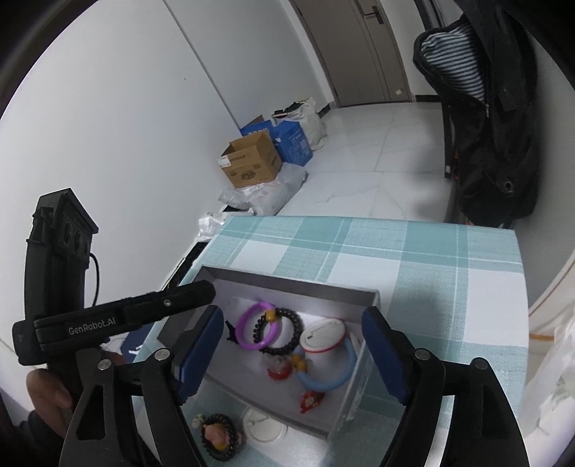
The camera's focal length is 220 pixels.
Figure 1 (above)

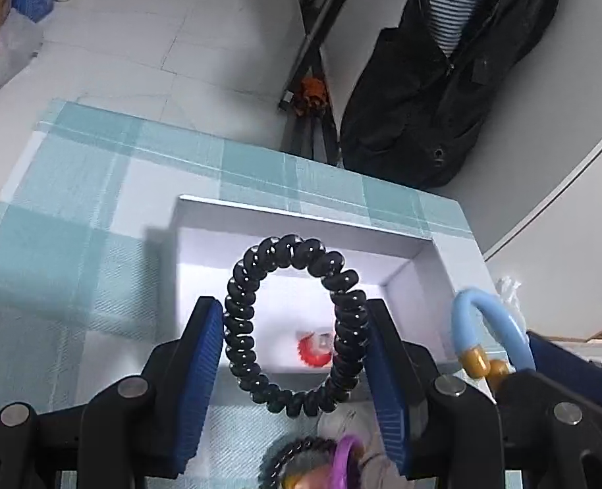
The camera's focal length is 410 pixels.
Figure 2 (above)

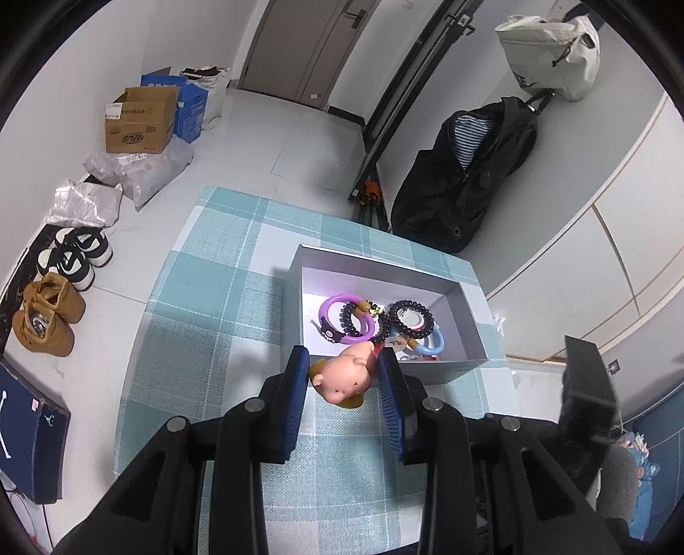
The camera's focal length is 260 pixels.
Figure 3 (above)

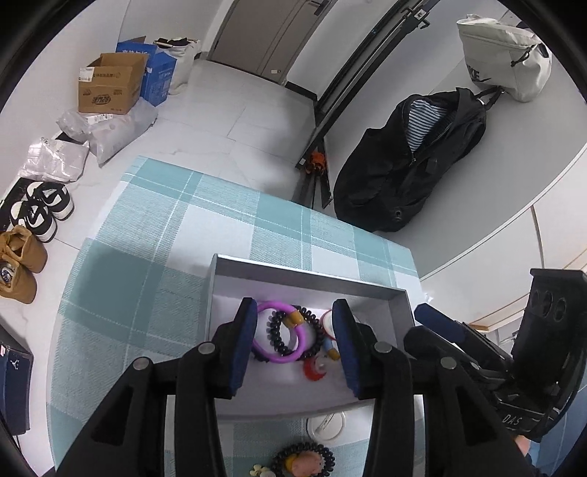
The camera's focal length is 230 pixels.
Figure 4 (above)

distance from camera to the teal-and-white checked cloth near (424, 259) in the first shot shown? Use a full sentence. The camera is separated from the teal-and-white checked cloth near (424, 259) in the first shot shown by 7.7 in.
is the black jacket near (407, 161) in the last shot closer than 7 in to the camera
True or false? false
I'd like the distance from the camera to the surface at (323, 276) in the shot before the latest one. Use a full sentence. The distance between the lens and the surface at (323, 276) in the shot before the latest one is 9.5 in.
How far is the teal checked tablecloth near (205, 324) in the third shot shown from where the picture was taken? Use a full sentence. The distance from the camera to the teal checked tablecloth near (205, 324) in the third shot shown is 7.7 in.
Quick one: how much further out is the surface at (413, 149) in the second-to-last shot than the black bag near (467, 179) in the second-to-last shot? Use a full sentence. The surface at (413, 149) in the second-to-last shot is more remote from the camera than the black bag near (467, 179) in the second-to-last shot by 20.1 in.
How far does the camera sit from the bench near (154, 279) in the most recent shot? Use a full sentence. The image puts the bench near (154, 279) in the most recent shot at a depth of 6.2 in.
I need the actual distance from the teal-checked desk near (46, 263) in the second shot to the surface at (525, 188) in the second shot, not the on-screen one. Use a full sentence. The vector from the teal-checked desk near (46, 263) in the second shot to the surface at (525, 188) in the second shot has a length of 21.5 in.
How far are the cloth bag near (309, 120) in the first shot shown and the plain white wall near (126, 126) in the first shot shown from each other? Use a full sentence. The actual distance between the cloth bag near (309, 120) in the first shot shown and the plain white wall near (126, 126) in the first shot shown is close to 43.8 in.
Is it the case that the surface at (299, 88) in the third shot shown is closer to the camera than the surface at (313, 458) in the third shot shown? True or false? false
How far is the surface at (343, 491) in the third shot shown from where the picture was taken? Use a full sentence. The estimated depth of the surface at (343, 491) in the third shot shown from the camera is 6.3 in.
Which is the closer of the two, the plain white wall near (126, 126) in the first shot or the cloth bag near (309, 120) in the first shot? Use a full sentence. Of the cloth bag near (309, 120) in the first shot and the plain white wall near (126, 126) in the first shot, the one nearer the lens is the plain white wall.
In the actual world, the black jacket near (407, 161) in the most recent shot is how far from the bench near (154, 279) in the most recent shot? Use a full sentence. Measured point to point, the black jacket near (407, 161) in the most recent shot and the bench near (154, 279) in the most recent shot are 19.1 in apart.
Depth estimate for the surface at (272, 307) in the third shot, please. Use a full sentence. The depth of the surface at (272, 307) in the third shot is 9.3 in.
